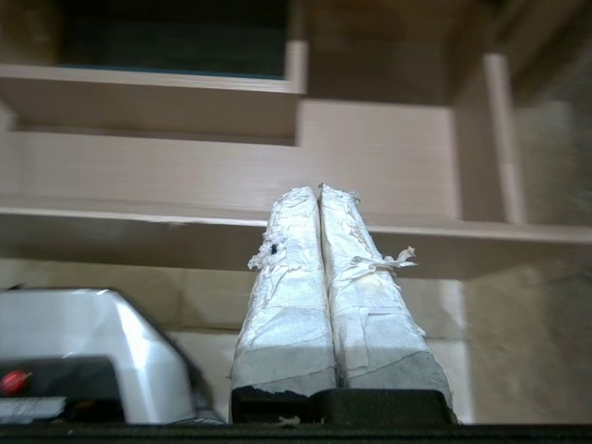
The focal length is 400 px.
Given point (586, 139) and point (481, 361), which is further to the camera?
point (481, 361)

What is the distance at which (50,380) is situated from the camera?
0.484 metres

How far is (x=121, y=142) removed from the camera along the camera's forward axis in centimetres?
59.9

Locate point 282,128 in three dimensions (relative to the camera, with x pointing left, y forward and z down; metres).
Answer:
(0.021, 0.589, -0.140)

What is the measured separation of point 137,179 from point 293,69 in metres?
0.280

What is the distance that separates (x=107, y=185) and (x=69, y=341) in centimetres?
22.5

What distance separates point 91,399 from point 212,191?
318 millimetres

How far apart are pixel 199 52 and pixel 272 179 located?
28.9 centimetres

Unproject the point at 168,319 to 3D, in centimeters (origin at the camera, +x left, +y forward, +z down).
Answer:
(24.2, 73.5, 18.2)

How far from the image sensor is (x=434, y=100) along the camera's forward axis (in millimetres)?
665

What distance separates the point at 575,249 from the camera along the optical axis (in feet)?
1.609

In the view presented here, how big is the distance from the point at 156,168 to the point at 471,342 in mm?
623

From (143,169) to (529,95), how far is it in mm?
582

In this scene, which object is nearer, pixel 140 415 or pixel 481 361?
pixel 140 415

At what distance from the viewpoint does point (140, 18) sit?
691 millimetres

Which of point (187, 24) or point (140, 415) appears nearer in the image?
point (140, 415)

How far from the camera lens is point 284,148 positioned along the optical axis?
24.35 inches

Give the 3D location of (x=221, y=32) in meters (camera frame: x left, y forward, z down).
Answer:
(0.136, 0.707, -0.343)

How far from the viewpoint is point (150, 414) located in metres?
0.484

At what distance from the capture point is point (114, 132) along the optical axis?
0.600m

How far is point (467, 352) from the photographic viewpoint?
2.409 ft
